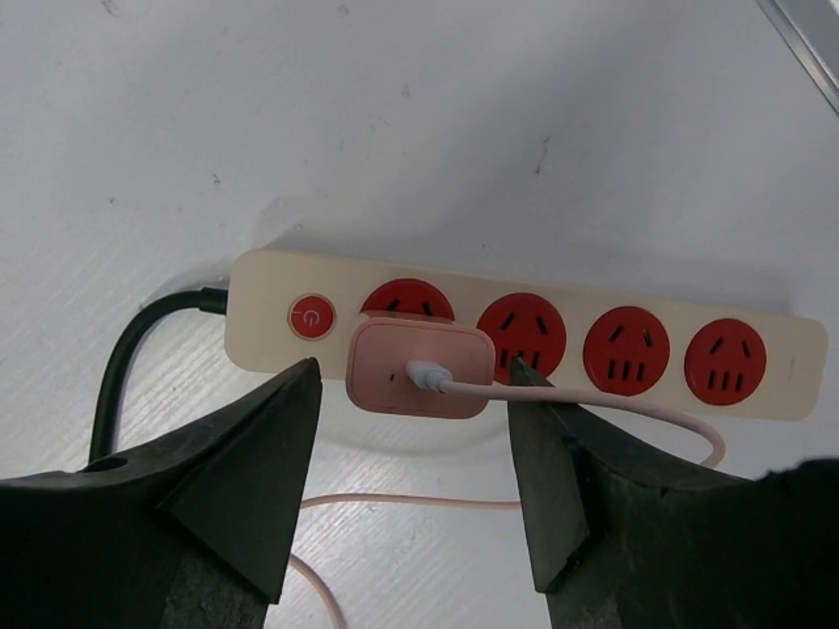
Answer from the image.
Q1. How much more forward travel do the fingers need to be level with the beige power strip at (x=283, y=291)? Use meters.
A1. 0.044 m

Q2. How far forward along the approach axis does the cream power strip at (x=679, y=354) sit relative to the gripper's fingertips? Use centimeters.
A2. 4.3 cm

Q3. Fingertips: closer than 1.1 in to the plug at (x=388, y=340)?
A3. yes

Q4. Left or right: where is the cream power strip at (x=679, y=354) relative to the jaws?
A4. right

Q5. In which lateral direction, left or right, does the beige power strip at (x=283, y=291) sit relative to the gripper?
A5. left

